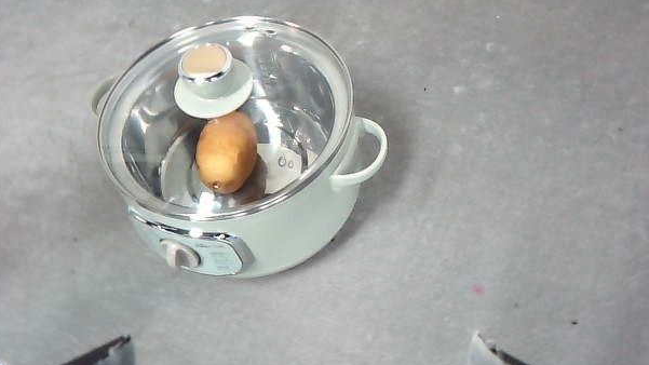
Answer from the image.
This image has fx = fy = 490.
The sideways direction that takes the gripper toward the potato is left.
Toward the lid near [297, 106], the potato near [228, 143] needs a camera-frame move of 6.4 cm right, 5.2 cm up and 5.5 cm forward.
